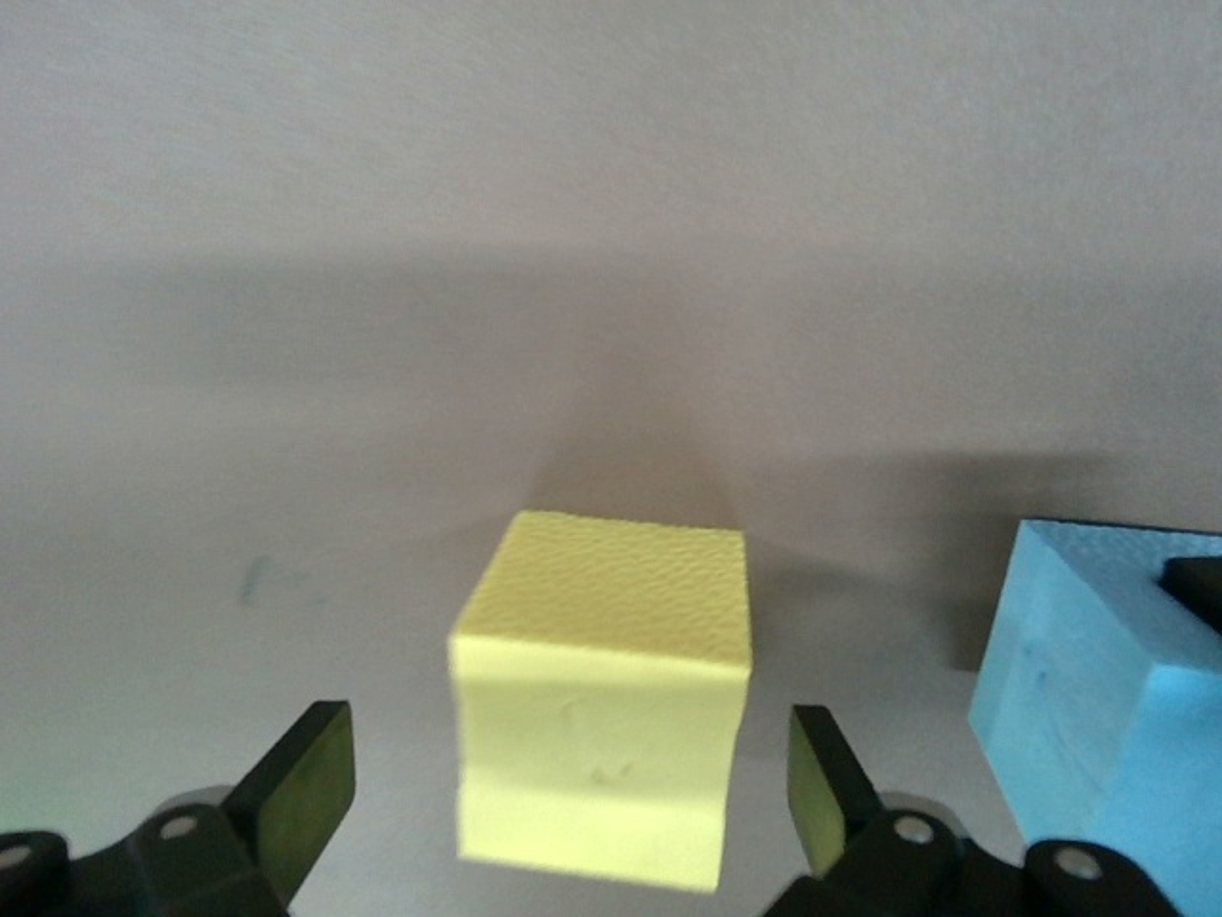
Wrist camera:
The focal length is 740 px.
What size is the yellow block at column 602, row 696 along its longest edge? about 8.3 centimeters
